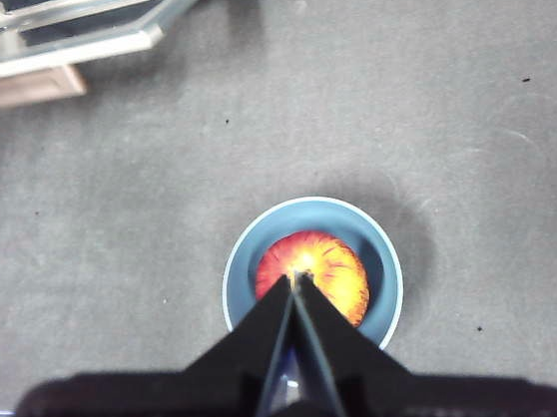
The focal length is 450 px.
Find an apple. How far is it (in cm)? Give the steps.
Location: (314, 252)
Edges: (262, 257), (367, 287)
Apparent size = √((367 - 262)² + (287 - 257)²) = 109 px
Physical size ≈ 7.0 cm
Distance from the camera = focal length × physical size / apparent size = 450 × 7.0 / 109 = 28.9 cm
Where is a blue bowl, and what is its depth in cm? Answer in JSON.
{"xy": [337, 217], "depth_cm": 31.7}
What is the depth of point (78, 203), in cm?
44.3
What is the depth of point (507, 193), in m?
0.320
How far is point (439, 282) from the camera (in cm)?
31.8
